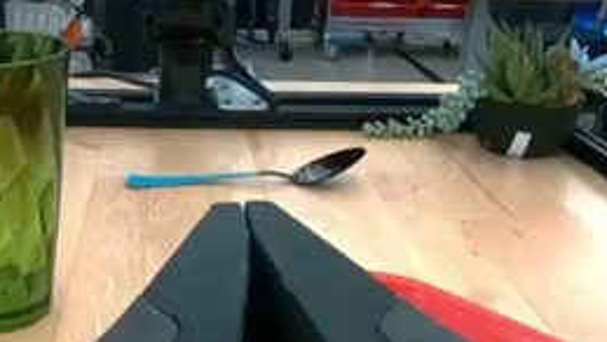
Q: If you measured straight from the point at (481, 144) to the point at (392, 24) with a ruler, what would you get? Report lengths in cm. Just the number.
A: 336.0
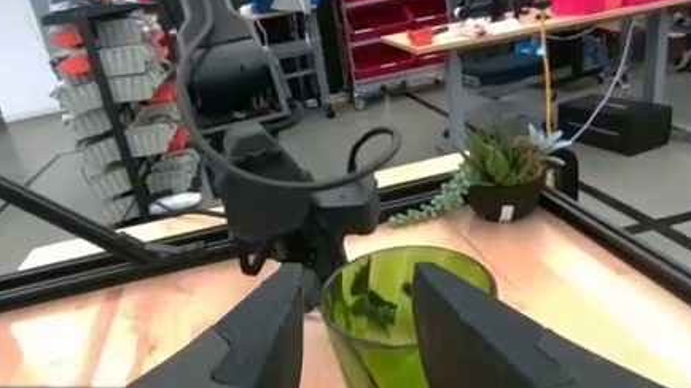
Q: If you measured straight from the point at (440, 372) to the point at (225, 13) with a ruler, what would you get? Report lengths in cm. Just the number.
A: 37.8
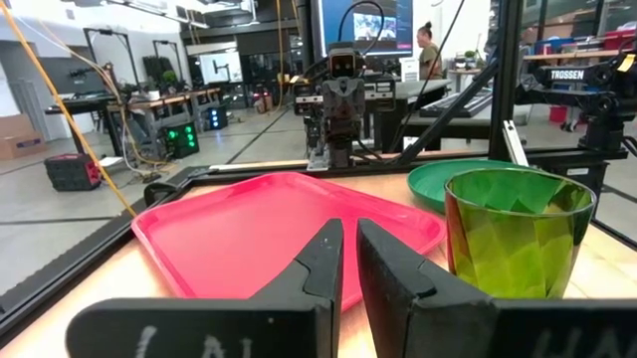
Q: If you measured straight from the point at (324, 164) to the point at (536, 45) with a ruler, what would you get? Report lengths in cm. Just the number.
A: 557.0
